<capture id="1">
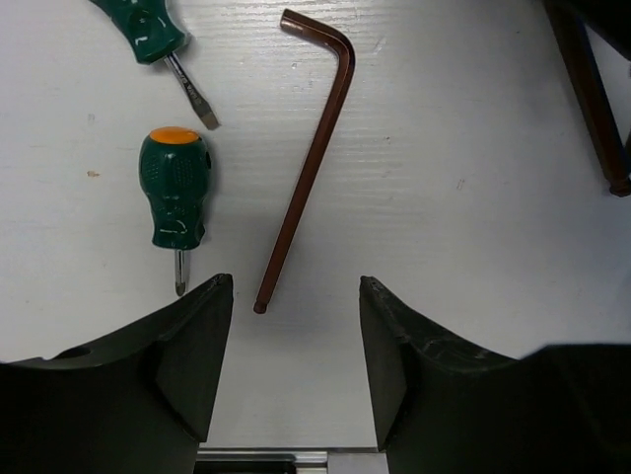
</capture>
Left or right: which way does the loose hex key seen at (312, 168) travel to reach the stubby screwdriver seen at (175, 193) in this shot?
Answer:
left
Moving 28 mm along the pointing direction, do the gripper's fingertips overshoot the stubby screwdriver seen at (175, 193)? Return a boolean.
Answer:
false
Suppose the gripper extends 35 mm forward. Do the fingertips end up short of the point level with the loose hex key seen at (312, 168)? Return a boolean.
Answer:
true
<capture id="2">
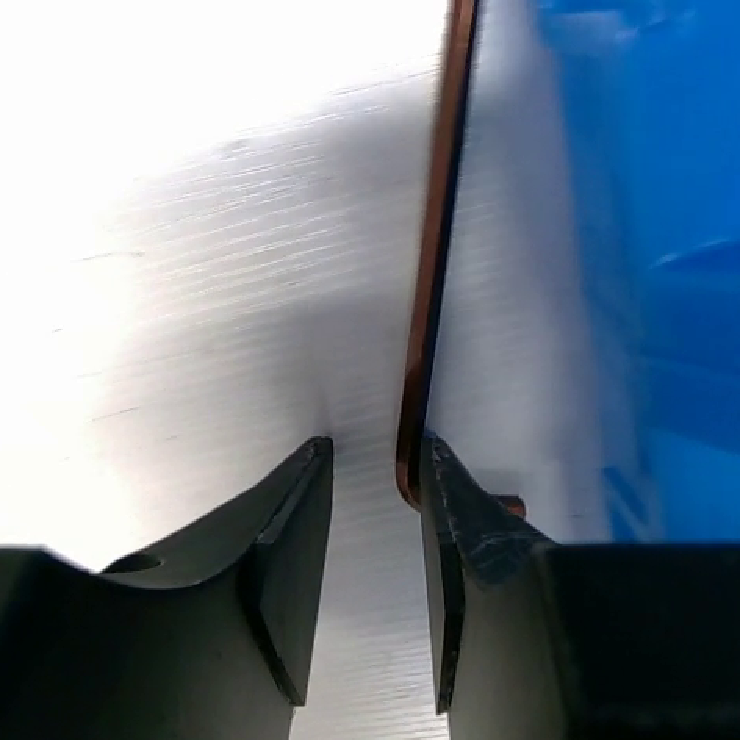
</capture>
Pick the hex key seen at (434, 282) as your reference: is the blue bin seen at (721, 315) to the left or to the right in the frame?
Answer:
right
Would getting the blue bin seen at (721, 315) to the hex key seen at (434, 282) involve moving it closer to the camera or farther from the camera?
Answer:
farther
